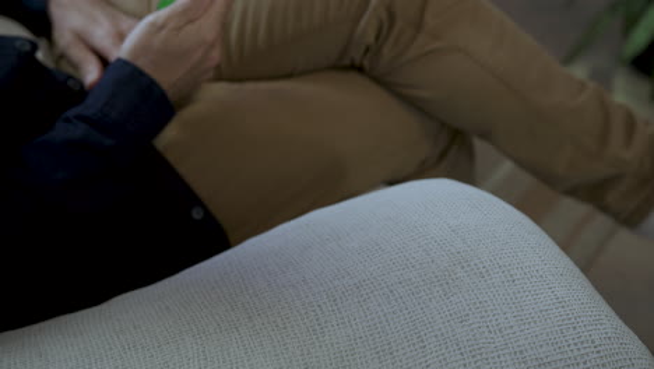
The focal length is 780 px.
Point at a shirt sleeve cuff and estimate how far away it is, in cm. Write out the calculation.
Location: (127, 104)
Edge pixels: (92, 88), (169, 120)
Span in the image = √((169 − 92)² + (120 − 88)²) = 83 px
Real span ≈ 9.5 cm
Depth = focal length × real span / span in the image = 780 × 9.5 / 83 = 89.3 cm
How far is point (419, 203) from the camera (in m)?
0.758
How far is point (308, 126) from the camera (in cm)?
100.8
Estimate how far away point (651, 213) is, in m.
1.096
